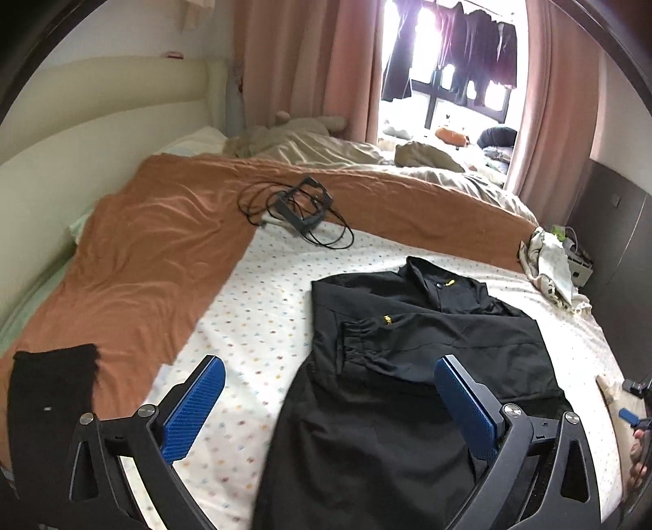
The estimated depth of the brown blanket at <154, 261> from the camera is 47 cm.
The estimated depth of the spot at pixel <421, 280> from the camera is 51 cm.
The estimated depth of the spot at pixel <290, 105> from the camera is 115 cm.
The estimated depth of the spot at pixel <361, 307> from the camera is 46 cm.
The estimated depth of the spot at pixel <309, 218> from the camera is 60 cm.
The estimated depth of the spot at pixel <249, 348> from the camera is 37 cm.
